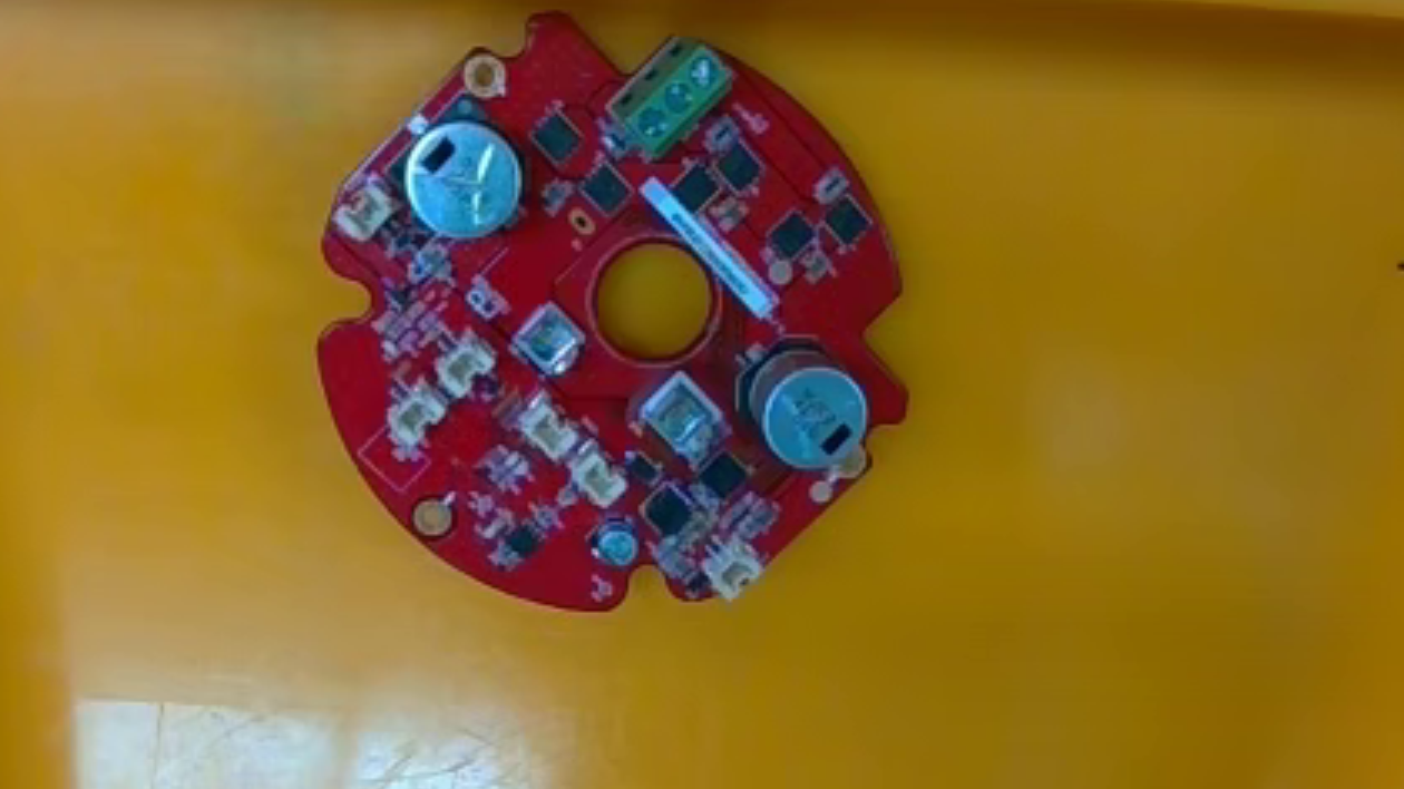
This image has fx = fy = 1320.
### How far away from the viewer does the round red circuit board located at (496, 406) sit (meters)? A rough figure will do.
0.21 m.

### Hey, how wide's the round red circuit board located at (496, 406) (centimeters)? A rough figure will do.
I'd say 9 cm.

